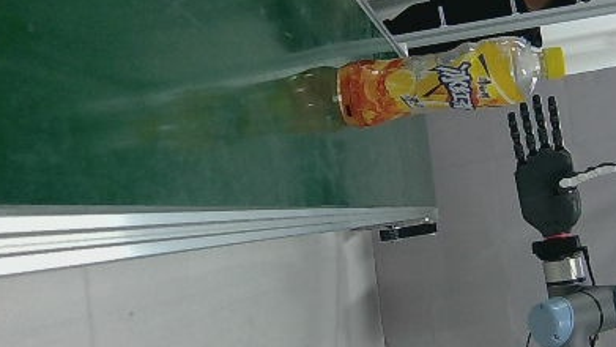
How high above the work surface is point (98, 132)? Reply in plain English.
Its height is 0.0 cm.
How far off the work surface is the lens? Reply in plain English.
The camera is at 15.2 cm.
